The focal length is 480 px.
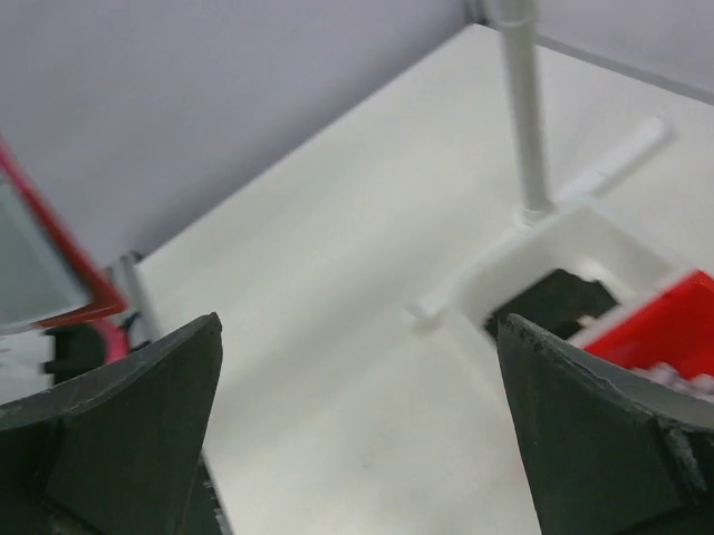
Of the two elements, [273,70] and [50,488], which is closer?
[50,488]

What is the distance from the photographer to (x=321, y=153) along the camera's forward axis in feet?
2.539

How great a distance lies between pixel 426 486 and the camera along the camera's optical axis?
419mm

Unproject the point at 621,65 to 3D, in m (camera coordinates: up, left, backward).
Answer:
(0.272, -0.356, -0.638)

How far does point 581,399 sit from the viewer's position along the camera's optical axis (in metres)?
0.091

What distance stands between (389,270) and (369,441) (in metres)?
0.203

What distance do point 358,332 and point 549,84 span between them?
0.449 meters

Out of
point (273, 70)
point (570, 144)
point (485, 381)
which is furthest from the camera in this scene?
point (273, 70)

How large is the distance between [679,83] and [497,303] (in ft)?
1.238

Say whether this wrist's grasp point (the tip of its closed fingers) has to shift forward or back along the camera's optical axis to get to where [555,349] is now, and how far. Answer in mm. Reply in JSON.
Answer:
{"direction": "back", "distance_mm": 40}

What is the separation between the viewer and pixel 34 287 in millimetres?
199

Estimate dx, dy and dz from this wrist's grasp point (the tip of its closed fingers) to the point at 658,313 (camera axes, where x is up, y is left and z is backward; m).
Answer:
(-0.018, -0.230, -0.212)

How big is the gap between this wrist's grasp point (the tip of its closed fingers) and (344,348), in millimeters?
394

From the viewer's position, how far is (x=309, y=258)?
0.642m

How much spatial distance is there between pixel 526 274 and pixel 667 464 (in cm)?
42.2

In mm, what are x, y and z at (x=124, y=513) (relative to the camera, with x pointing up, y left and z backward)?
(-46, 43, -89)

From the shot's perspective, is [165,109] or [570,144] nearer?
[570,144]

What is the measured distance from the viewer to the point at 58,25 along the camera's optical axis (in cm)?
58.3

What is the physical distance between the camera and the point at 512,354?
13.4 centimetres

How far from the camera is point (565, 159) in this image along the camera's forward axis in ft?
1.908

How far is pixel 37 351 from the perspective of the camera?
464 mm

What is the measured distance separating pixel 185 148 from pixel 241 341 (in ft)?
1.094

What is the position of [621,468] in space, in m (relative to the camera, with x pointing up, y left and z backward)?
(-0.033, -0.043, -0.077)

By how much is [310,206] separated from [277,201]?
6.7cm

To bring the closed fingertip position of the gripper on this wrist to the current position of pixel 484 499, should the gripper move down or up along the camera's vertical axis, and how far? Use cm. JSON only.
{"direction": "down", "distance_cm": 17.6}

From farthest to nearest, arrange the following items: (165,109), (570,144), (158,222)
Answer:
1. (158,222)
2. (165,109)
3. (570,144)

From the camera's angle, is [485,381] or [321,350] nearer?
[485,381]
